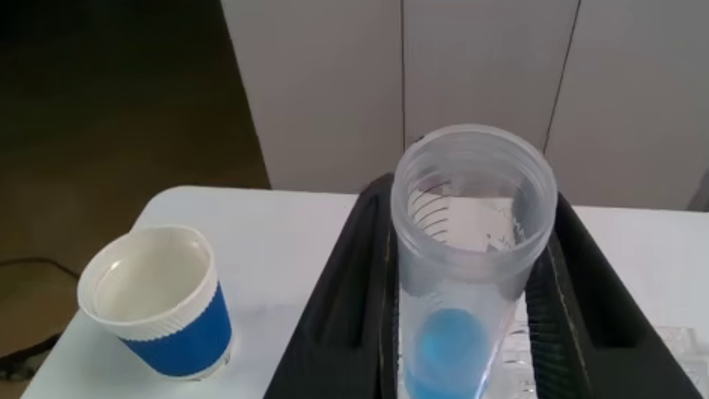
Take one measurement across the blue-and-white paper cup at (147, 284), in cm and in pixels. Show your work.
Actual size: about 10.1 cm
Edges: (134, 230), (170, 376)
Apparent size = sqrt((170 - 134)^2 + (376 - 230)^2) = 150 px
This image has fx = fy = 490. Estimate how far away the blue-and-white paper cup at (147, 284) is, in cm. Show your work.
Depth = focal length * actual size / apparent size = 490 * 10.1 / 150 = 33.0 cm
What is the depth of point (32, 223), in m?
1.50
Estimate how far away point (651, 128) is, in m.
1.09
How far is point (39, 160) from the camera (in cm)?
170.8
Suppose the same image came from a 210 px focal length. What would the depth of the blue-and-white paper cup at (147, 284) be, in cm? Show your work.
Depth = focal length * actual size / apparent size = 210 * 10.1 / 150 = 14.1 cm
